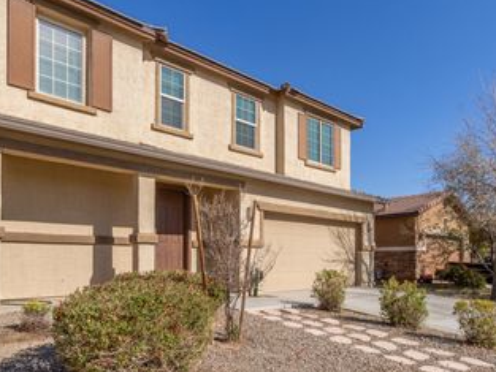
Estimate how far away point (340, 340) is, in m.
6.729
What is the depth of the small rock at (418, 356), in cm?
607.2
